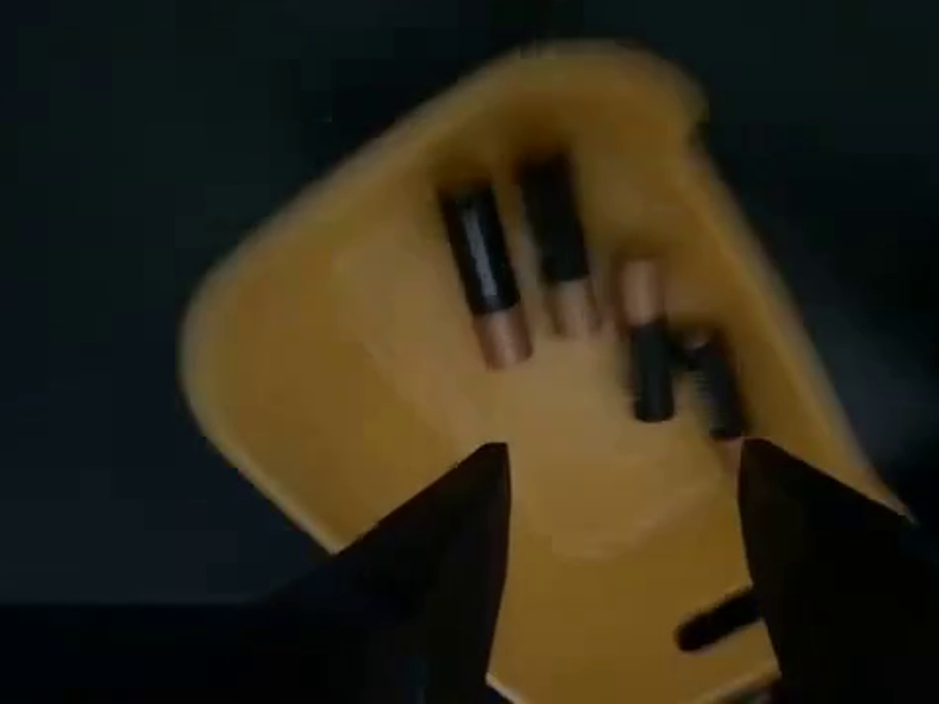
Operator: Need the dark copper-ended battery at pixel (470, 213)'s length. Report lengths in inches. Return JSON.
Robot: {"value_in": 1.9}
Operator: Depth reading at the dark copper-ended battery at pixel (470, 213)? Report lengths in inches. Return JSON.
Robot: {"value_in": 6.0}
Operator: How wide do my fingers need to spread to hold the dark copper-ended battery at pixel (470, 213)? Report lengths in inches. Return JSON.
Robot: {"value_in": 0.5}
